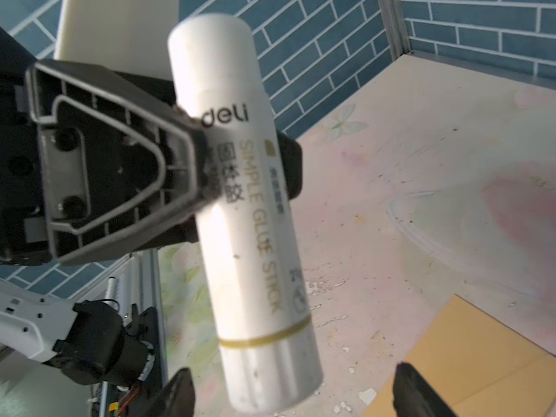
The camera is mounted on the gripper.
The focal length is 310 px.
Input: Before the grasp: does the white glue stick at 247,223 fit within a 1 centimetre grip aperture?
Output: no
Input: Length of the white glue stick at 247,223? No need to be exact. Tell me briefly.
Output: Best guess, 9 centimetres.
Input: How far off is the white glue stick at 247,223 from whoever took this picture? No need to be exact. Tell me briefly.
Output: Looks like 7 centimetres.
